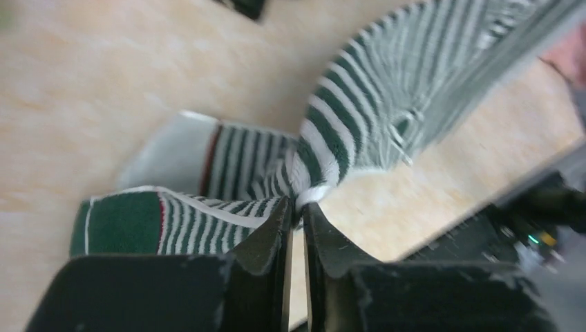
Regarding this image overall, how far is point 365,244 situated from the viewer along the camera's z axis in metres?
0.088

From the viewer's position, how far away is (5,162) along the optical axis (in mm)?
282

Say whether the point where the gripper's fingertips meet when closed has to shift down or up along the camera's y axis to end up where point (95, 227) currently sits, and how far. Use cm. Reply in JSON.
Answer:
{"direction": "down", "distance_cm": 3.8}

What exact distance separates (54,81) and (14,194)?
11.7 cm

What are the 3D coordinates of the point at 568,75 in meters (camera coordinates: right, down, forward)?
(0.551, -0.184, 0.601)

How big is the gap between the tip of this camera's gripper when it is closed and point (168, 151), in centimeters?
23.6

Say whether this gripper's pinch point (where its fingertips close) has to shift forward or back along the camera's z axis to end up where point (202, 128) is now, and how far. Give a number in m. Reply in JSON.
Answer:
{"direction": "forward", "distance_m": 0.199}

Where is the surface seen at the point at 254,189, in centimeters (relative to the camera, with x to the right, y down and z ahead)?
(-5.1, 2.8, 35.6)

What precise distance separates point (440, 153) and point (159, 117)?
404 mm

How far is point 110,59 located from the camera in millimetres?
323

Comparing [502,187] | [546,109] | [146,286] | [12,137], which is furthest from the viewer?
[546,109]

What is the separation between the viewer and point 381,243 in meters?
0.413

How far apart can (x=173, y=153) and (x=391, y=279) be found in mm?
332

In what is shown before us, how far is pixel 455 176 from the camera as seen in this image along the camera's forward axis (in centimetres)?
47.2

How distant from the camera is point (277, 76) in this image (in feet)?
1.269

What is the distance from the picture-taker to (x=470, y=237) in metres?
0.463

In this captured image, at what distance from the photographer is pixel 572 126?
1.945ft

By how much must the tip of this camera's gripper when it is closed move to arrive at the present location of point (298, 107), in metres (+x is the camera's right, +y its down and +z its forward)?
(0.001, -0.096, 0.243)

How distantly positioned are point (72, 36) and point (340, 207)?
363 mm

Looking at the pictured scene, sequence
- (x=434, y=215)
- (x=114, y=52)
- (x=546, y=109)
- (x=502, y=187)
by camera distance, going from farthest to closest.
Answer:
(x=546, y=109), (x=502, y=187), (x=434, y=215), (x=114, y=52)

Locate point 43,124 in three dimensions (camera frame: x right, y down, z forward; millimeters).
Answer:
(-255, -41, 295)

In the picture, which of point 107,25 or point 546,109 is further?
point 546,109

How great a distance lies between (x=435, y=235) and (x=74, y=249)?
45.0 centimetres

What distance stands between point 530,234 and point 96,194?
640 mm

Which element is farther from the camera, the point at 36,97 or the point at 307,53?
the point at 307,53

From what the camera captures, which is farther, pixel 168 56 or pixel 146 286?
pixel 168 56

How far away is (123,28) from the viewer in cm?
33.1
